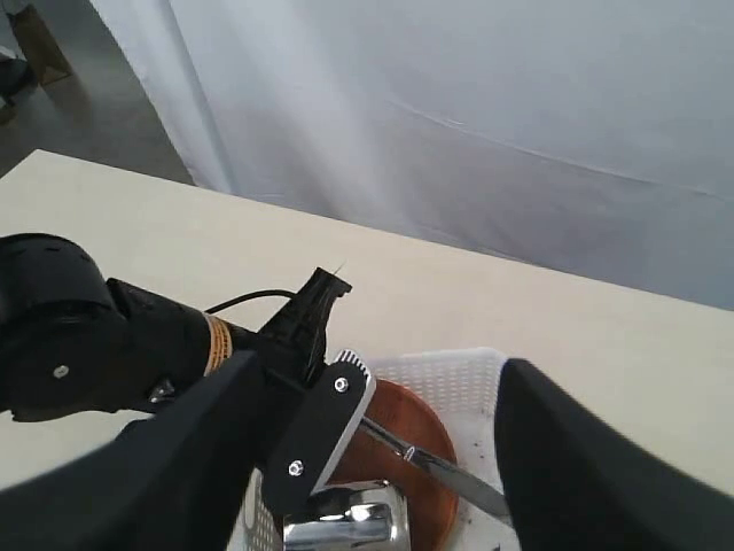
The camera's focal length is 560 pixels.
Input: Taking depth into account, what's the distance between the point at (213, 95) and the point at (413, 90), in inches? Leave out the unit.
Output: 16.2
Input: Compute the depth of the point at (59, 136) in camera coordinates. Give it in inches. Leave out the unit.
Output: 90.0
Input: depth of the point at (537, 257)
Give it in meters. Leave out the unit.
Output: 0.996
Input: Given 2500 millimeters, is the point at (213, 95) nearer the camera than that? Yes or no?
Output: Yes.
